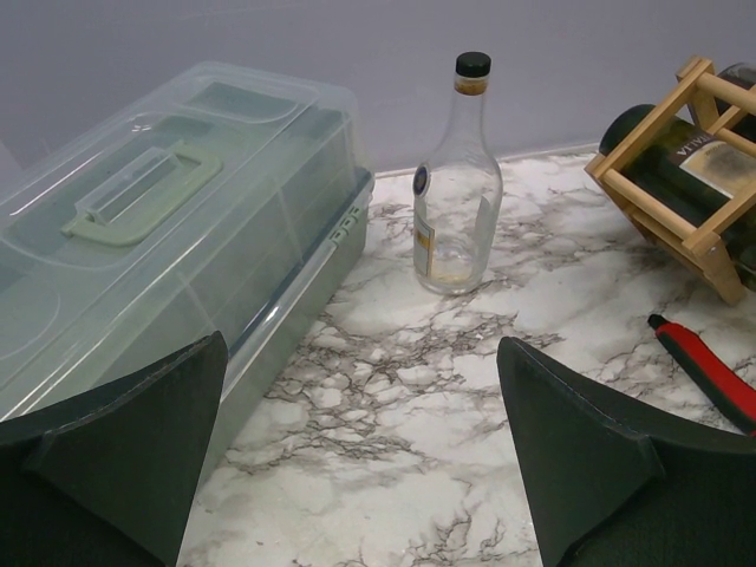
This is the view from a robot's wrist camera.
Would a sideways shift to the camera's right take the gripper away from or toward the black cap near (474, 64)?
toward
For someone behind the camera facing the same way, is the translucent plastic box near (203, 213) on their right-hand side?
no
